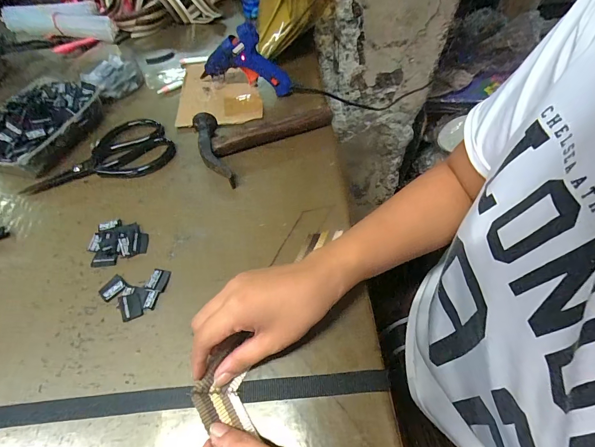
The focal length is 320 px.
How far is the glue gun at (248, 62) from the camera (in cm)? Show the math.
Edge pixels: (204, 64), (294, 86)
True span: about 13.5 cm
Span in the image = sqrt((294 - 204)^2 + (86 - 64)^2) = 93 px
Distance from the camera = focal length * true span / span in the image = 320 * 13.5 / 93 = 46.5 cm
